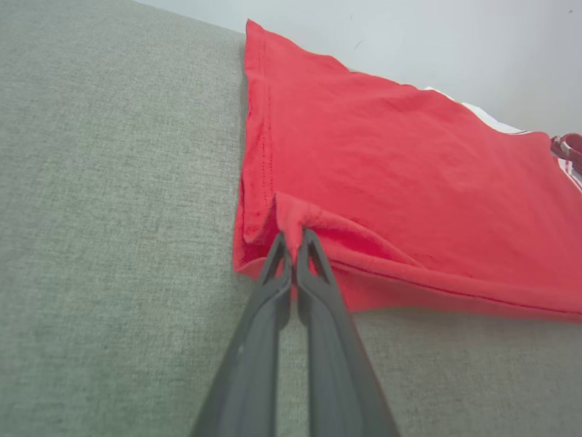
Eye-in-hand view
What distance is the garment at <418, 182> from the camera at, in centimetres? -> Roughly 23.9 centimetres.
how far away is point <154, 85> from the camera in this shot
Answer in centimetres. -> Roughly 20.9 centimetres.
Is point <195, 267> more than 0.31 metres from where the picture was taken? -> No.
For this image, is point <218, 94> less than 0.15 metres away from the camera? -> No.
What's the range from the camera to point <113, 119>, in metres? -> Roughly 0.175 metres.
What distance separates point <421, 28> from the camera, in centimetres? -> Roughly 55.9 centimetres.
